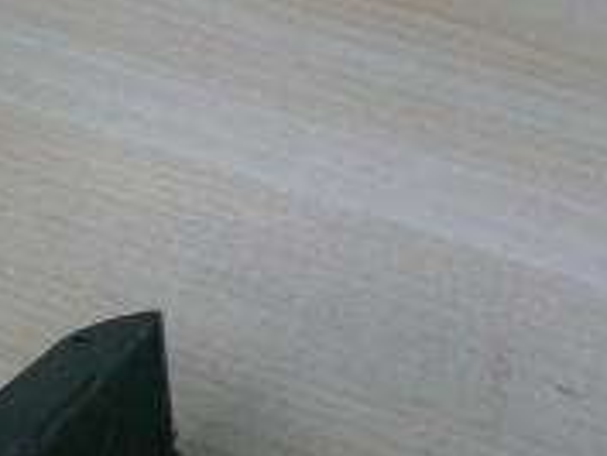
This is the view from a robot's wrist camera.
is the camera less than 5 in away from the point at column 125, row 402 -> yep
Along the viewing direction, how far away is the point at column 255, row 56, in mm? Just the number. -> 144
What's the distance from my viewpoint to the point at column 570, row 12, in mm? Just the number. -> 142
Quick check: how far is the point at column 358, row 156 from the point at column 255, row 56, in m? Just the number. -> 0.031
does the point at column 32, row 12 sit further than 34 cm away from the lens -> nope
